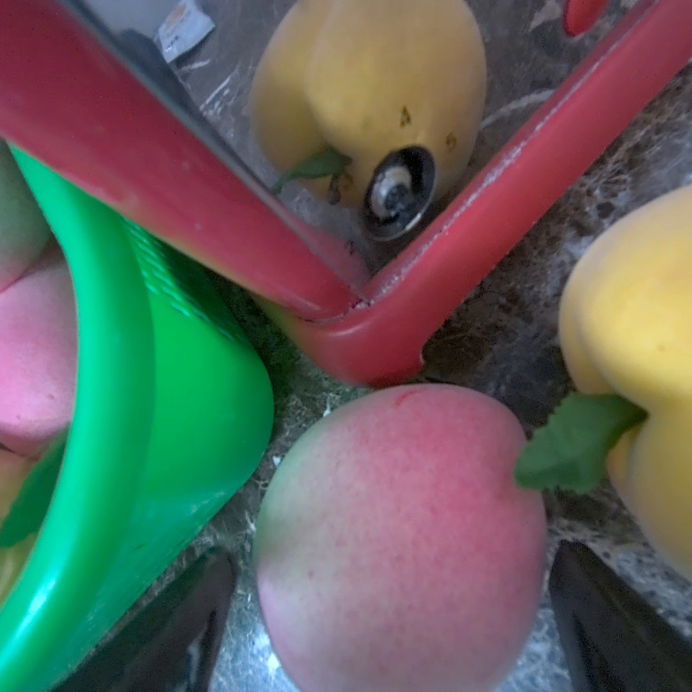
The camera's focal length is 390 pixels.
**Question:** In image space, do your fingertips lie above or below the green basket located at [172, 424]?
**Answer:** The fingertips appear below the green basket located at [172, 424] in the image.

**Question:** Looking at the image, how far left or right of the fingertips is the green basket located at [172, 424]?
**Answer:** 6.3 cm to the left to line up with the green basket.

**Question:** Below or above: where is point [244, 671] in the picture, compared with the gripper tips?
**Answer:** Point [244, 671] appears below the gripper tips in the picture.

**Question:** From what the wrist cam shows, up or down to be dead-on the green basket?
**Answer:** Needs to go up.

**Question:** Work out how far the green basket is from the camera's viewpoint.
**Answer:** It's 10.8 cm away.

